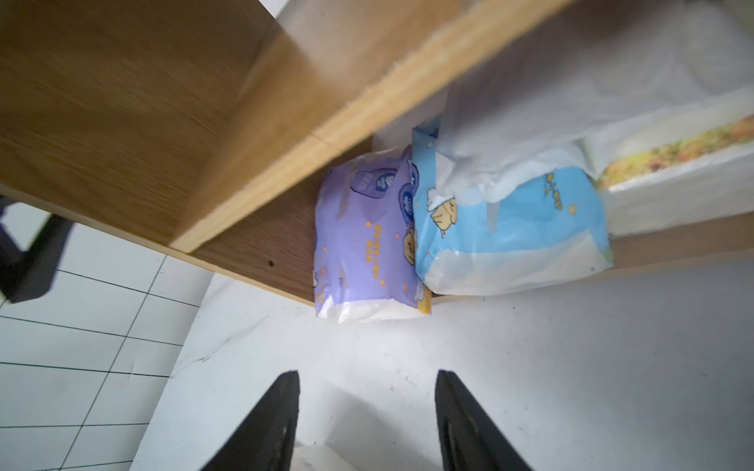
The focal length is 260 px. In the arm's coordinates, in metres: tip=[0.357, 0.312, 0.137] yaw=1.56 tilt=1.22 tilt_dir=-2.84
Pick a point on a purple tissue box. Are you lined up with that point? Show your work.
Purple tissue box: pixel (367, 232)
Where the gripper would land if it went straight down: (486, 413)
Offset right in the image ~ -0.034 m
Offset up in the image ~ 0.104 m
Image right, in the arm's axes = (cos(yaw), sin(yaw)) = (cos(1.56), sin(1.56)) = (0.011, 1.000)
Image up, in the arm's axes = (-sin(yaw), cos(yaw)) = (-1.000, 0.011)
Move = offset right * image right + offset up * image up = -0.034 * (0.011, 1.000) + 0.104 * (-1.000, 0.011) = (-0.104, -0.033) m
Target = tip + move = (0.357, 0.312) + (-0.104, -0.033) = (0.253, 0.279) m
Length of the move = sqrt((-0.104)**2 + (-0.033)**2) = 0.109 m
Lined up (within 0.02 m)? 0.109 >= 0.02, so no
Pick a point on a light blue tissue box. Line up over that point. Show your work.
Light blue tissue box: pixel (510, 228)
Where the gripper would land if it went straight down: (486, 413)
Offset right in the image ~ 0.055 m
Offset up in the image ~ 0.069 m
Image right, in the arm's axes = (cos(yaw), sin(yaw)) = (cos(1.56), sin(1.56)) = (0.011, 1.000)
Image up, in the arm's axes = (-sin(yaw), cos(yaw)) = (-1.000, 0.011)
Move = offset right * image right + offset up * image up = 0.055 * (0.011, 1.000) + 0.069 * (-1.000, 0.011) = (-0.068, 0.056) m
Target = tip + move = (0.357, 0.312) + (-0.068, 0.056) = (0.289, 0.368) m
Length of the move = sqrt((-0.068)**2 + 0.056**2) = 0.088 m
Lined up before the move (within 0.02 m)? 0.088 >= 0.02, so no
